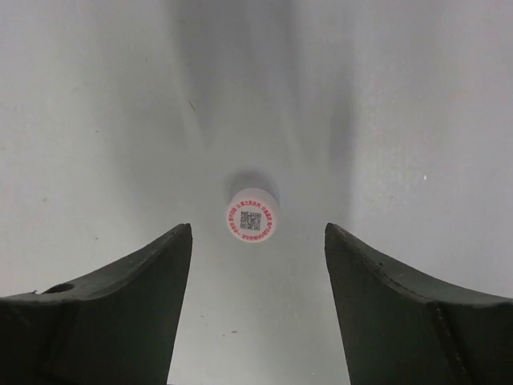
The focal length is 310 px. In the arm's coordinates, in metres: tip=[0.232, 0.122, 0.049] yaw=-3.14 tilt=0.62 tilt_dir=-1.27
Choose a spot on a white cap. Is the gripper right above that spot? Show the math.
White cap: at (253, 208)
Spot straight below the gripper: (268, 209)
Error right in the picture ≈ -0.009 m
Error up in the picture ≈ 0.001 m
Picture right, in the arm's axes = (cos(yaw), sin(yaw)) = (cos(-3.14), sin(-3.14)) = (-1.000, -0.002)
Picture up, in the arm's axes = (-sin(yaw), cos(yaw)) = (0.002, -1.000)
Move = error right × picture right + error up × picture up = -0.009 × (-1.000, -0.002) + 0.001 × (0.002, -1.000) = (0.009, -0.001) m
Goal = tip + move = (0.232, 0.122) + (0.009, -0.001) = (0.241, 0.121) m
Length of the move = √(0.009² + (-0.001)²) = 0.009 m
Lined up (within 0.02 m)? 0.009 < 0.02, so yes
